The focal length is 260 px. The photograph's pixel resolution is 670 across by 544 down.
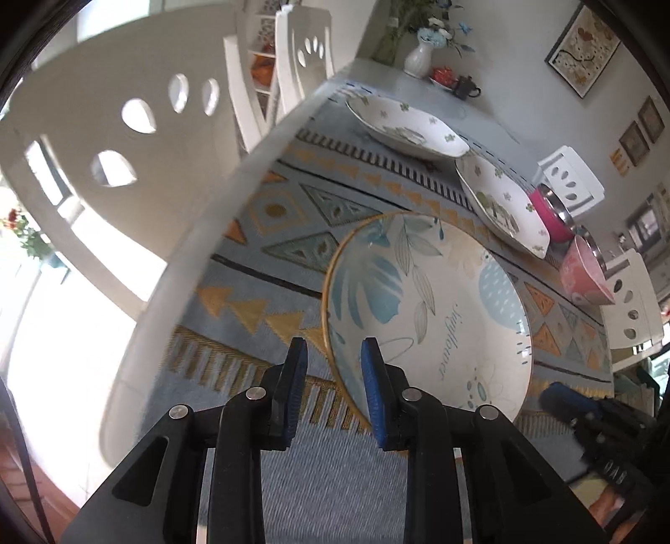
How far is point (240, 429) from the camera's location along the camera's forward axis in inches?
2.26

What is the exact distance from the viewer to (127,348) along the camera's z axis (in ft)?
0.420

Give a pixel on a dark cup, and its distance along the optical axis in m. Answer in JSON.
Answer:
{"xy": [467, 85], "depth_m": 0.687}

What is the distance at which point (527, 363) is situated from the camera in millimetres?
165

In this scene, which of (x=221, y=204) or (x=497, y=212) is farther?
(x=497, y=212)

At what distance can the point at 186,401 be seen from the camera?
126 mm

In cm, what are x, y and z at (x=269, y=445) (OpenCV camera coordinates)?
(-1.8, 4.8, 6.2)

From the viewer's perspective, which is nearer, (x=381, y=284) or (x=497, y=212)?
(x=381, y=284)

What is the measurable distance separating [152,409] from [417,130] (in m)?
0.485

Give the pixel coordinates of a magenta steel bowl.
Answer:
[551,213]

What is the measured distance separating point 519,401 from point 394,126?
1.314ft

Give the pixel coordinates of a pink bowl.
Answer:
[586,275]

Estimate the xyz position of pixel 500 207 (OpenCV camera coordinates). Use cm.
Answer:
(26.1, -11.1, 32.6)

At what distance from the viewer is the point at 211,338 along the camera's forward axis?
0.491 feet

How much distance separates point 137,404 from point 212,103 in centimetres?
35.1

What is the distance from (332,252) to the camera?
0.678 feet

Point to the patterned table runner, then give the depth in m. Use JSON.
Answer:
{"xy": [292, 234], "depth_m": 0.205}

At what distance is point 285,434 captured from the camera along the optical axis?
0.206ft

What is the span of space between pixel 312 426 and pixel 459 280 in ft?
0.571

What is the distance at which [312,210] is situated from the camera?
8.79 inches
